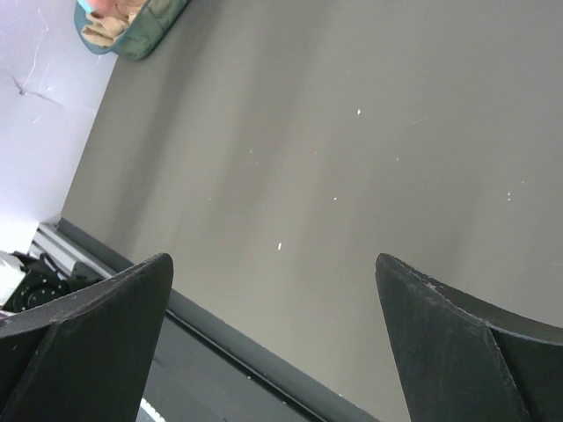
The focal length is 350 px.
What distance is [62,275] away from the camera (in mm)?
660

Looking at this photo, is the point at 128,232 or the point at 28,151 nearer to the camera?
the point at 128,232

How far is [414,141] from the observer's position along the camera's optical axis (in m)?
0.363

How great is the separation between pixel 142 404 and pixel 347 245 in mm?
375

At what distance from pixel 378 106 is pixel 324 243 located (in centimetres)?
16.9

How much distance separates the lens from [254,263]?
441mm

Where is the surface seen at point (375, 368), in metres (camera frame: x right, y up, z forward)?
(0.093, -0.154, 0.339)

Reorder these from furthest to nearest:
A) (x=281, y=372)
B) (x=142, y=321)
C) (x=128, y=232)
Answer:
(x=128, y=232) > (x=281, y=372) > (x=142, y=321)

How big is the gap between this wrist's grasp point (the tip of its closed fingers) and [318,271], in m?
0.252

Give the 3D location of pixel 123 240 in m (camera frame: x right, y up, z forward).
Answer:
(-0.274, -0.046, 0.596)

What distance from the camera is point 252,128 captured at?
1.601ft

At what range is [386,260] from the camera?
0.453 ft

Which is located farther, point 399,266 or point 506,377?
point 399,266

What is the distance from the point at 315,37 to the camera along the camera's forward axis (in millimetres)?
461

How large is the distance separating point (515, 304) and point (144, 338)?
0.992ft

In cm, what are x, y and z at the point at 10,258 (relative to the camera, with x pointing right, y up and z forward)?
(-37.1, -6.0, 46.7)

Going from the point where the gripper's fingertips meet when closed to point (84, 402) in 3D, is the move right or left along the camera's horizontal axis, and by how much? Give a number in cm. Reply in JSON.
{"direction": "left", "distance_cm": 4.4}

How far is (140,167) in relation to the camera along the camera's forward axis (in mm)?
612

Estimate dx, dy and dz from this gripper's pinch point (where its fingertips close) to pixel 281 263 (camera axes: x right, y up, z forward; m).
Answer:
(0.004, -0.040, 0.270)

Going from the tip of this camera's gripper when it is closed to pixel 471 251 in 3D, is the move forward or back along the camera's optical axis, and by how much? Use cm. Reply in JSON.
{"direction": "forward", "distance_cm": 16.6}

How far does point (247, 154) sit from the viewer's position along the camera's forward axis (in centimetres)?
48.4

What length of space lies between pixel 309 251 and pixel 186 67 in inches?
16.06

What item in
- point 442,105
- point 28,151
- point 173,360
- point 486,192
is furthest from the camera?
point 28,151

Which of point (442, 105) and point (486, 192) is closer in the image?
point (486, 192)

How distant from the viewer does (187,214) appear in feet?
1.718

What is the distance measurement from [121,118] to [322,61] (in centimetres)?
43.5

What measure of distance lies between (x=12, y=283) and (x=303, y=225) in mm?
388
